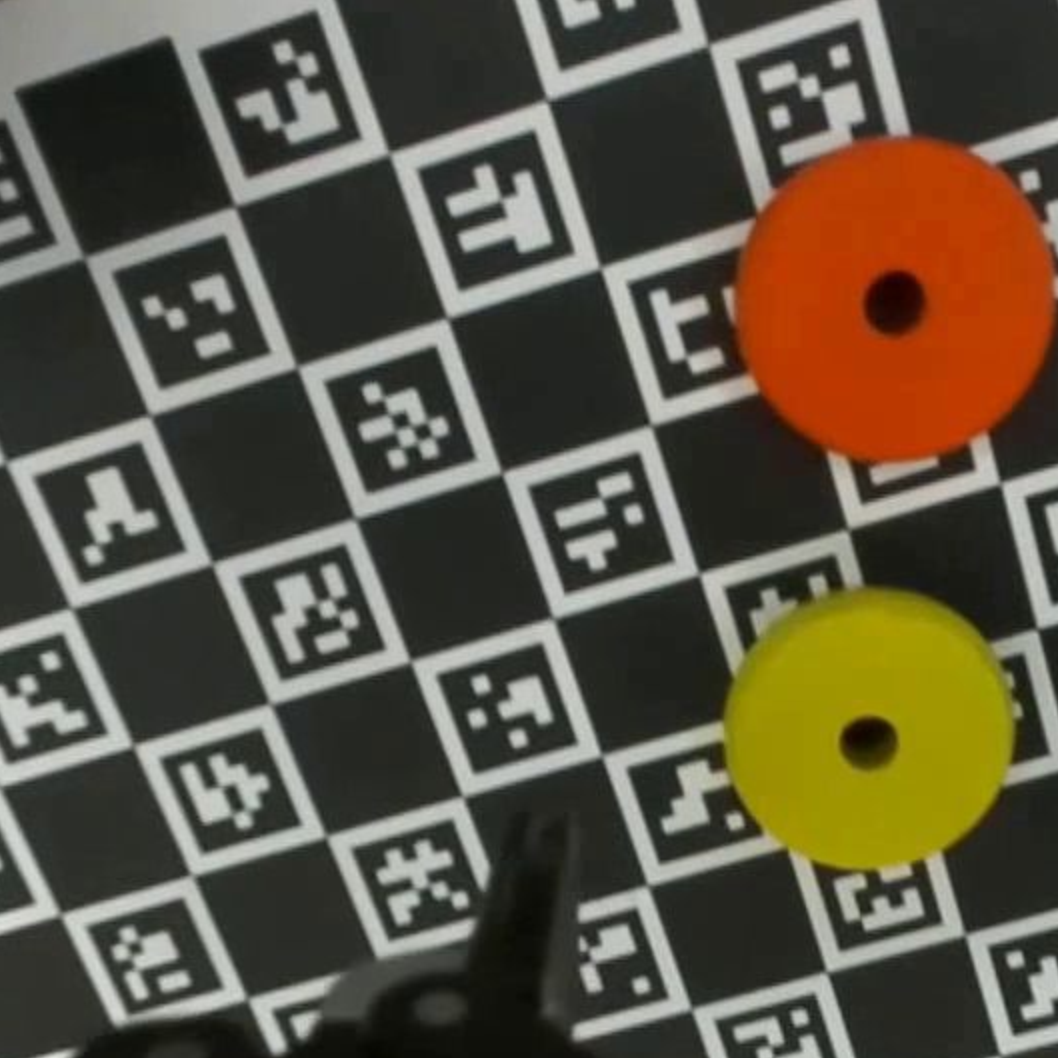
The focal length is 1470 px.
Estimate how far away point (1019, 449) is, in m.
0.185
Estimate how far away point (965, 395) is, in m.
0.173
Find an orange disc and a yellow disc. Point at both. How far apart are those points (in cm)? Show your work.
Orange disc: pixel (901, 265), depth: about 16.9 cm
Yellow disc: pixel (865, 699), depth: about 18.5 cm
Offset in the image plane: about 5.0 cm
Depth offset = 18.5 - 16.9 = 1.6 cm
Straight-line distance = sqrt(offset in the image plane^2 + depth offset^2) = sqrt(5.0^2 + 1.6^2) = 5.2 cm
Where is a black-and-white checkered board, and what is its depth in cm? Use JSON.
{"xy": [235, 515], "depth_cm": 18.9}
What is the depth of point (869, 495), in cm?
18.7
